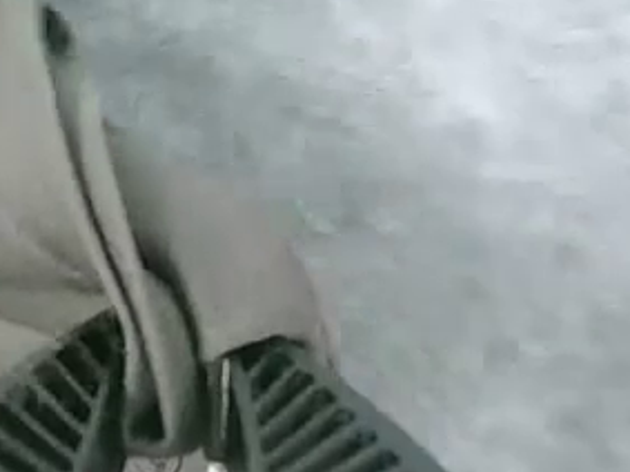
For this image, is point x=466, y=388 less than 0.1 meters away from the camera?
no
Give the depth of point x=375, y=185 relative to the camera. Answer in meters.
about 0.298 meters
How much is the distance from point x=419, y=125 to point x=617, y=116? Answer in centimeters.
about 6.3 centimeters
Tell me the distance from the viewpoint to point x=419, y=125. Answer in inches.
about 11.9 inches
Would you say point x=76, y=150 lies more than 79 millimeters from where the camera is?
yes
